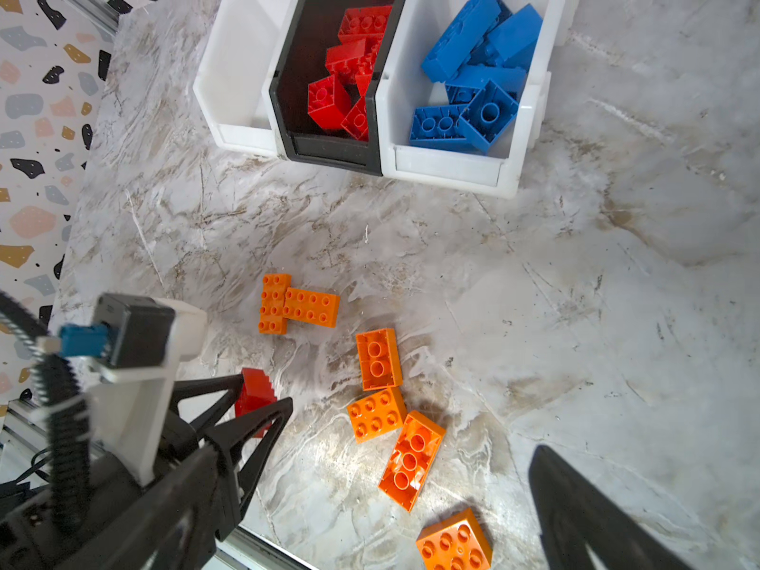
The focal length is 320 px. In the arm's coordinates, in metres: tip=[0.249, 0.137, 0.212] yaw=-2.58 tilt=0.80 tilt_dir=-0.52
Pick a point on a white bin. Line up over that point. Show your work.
White bin: pixel (486, 175)
Spot straight below the gripper: (471, 395)
Offset right in the image ≈ 0.029 m
Offset up in the image ≈ 0.160 m
Image right, in the arm's axes = (cos(yaw), sin(yaw)) = (cos(-2.58), sin(-2.58)) = (-0.846, -0.533)
Image up, in the arm's axes = (-sin(yaw), cos(yaw)) = (0.533, -0.846)
Move = offset right × image right + offset up × image up = 0.029 × (-0.846, -0.533) + 0.160 × (0.533, -0.846) = (0.061, -0.151) m
Target = tip + move = (0.249, 0.137) + (0.061, -0.151) = (0.310, -0.014) m
Distance to move = √(0.061² + (-0.151)²) = 0.163 m
Already lined up (within 0.02 m)? 0.163 ≥ 0.02, so no
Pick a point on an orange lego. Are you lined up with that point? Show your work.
Orange lego: pixel (419, 440)
Spot straight below the gripper: (471, 395)
Offset right in the image ≈ -0.043 m
Offset up in the image ≈ -0.036 m
Image right, in the arm's axes = (cos(yaw), sin(yaw)) = (cos(-2.58), sin(-2.58)) = (-0.846, -0.533)
Image up, in the arm's axes = (-sin(yaw), cos(yaw)) = (0.533, -0.846)
Move = offset right × image right + offset up × image up = -0.043 × (-0.846, -0.533) + (-0.036) × (0.533, -0.846) = (0.017, 0.053) m
Target = tip + move = (0.249, 0.137) + (0.017, 0.053) = (0.266, 0.190) m
Distance to move = √(0.017² + 0.053²) = 0.056 m
Lined up (within 0.02 m)? 0.056 ≥ 0.02, so no
